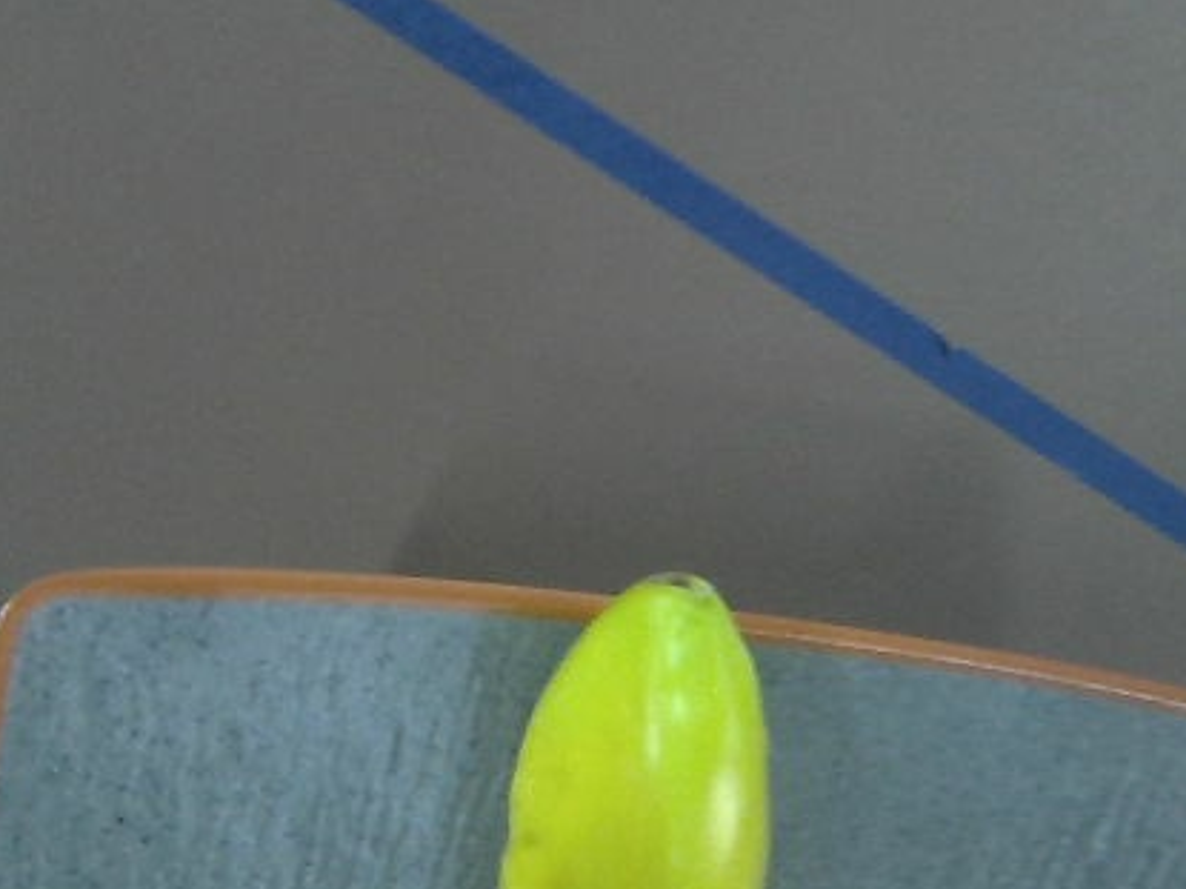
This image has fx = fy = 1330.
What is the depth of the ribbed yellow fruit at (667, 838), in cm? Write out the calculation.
True size ≈ 3.6 cm
Edges: (509, 830), (766, 843)
Apparent size = √((766 - 509)² + (843 - 830)²) = 257 px
Distance from the camera = focal length · true size / apparent size = 1330 · 3.6 / 257 = 18.6 cm
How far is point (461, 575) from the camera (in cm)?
25.6
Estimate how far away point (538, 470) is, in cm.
25.9
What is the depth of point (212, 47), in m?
0.248
